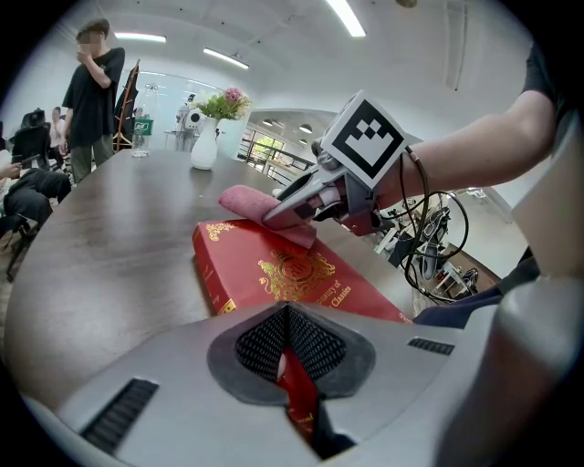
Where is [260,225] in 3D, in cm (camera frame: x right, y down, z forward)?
(-4.1, -1.1, 19.7)

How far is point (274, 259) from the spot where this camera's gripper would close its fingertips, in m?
0.06

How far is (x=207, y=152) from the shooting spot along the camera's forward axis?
441mm

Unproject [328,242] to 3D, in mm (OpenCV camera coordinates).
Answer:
(107, 23, 357)

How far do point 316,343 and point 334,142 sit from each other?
6.10 inches

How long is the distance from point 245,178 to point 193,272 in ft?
1.71

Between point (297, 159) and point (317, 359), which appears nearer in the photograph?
point (317, 359)

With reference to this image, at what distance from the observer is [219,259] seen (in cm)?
12.3

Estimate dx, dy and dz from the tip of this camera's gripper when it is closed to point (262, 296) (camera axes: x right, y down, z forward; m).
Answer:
(-0.031, 0.002, 0.002)

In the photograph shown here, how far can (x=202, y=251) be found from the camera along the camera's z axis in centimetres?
13.2

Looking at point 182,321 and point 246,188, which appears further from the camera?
point 246,188

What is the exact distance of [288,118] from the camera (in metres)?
4.02

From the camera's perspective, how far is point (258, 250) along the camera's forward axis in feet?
0.51

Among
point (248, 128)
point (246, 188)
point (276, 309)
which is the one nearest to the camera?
point (276, 309)

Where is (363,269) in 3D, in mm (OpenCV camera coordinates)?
(184, 89, 308)

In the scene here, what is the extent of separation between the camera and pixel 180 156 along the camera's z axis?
547 mm

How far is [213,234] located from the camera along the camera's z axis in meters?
0.14

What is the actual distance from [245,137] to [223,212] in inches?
231.70

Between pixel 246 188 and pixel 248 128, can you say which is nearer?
pixel 246 188

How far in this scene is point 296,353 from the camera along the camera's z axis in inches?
3.71

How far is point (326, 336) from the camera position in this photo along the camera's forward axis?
0.07 metres

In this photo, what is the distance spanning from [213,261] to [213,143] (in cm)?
54.8

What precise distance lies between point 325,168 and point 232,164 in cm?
76.7

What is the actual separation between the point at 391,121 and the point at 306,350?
0.20m

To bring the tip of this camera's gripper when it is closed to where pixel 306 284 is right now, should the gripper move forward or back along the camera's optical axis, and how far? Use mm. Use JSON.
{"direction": "forward", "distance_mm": 34}

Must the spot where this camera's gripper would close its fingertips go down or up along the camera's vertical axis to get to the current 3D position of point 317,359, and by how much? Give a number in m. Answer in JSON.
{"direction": "down", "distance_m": 0.031}

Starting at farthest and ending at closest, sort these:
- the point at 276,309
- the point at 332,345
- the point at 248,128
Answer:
the point at 248,128 > the point at 276,309 > the point at 332,345
